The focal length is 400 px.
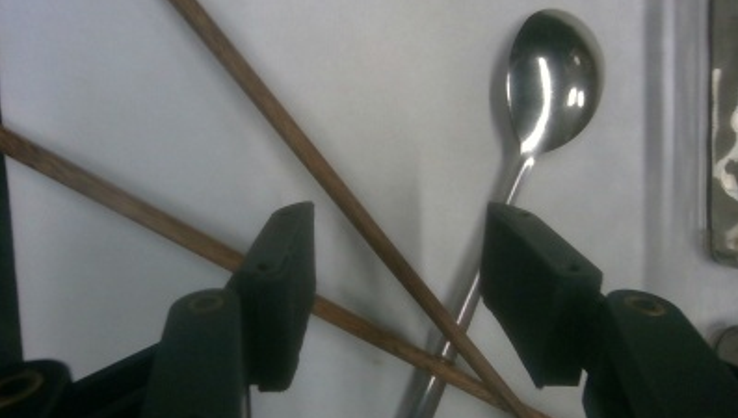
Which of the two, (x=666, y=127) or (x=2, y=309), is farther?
(x=666, y=127)

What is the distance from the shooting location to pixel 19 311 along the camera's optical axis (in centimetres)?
12.2

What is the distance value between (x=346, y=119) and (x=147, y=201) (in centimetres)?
6.8

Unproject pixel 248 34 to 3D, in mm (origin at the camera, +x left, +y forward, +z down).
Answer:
(38, 126, -55)

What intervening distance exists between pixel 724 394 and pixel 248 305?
0.221 ft

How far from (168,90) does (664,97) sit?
0.570 feet

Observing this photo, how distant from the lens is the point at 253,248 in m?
0.079

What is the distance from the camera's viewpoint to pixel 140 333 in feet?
0.421

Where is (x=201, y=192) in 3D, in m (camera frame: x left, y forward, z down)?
(0.054, 0.128, -0.005)

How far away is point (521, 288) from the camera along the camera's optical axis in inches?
3.27

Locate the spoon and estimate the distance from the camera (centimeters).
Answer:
(527, 149), 14.3 centimeters

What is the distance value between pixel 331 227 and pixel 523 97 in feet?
0.261

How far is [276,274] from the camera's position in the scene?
70 mm

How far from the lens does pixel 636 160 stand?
150mm

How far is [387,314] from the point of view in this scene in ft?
0.461

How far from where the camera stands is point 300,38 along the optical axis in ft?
0.421
